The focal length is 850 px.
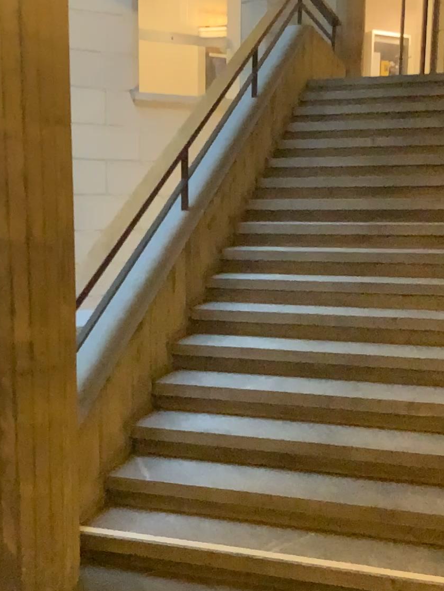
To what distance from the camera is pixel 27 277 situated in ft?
9.53

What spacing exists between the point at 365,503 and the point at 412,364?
1.00 meters

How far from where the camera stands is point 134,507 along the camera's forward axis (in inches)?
146

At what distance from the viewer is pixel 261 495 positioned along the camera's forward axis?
12.2 feet

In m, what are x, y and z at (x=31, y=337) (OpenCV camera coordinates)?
(-0.66, 0.14, 2.93)

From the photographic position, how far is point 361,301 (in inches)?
190

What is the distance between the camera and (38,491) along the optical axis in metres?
3.00

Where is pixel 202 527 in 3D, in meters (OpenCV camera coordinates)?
(-0.08, 1.00, 3.60)

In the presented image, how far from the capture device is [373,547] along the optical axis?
11.2 feet

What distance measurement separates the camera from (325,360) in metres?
4.46

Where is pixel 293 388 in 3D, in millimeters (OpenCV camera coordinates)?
(362, 472, 4306)

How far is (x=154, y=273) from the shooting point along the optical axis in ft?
14.9

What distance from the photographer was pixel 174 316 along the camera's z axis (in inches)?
183
